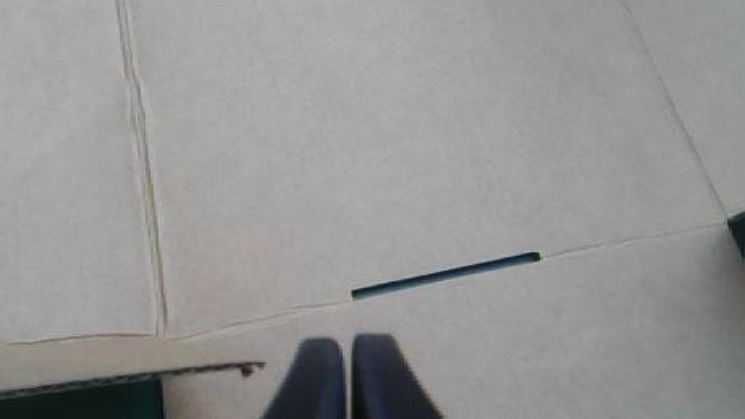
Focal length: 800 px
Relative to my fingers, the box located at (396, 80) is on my right.
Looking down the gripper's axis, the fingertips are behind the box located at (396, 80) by 6.6 in.
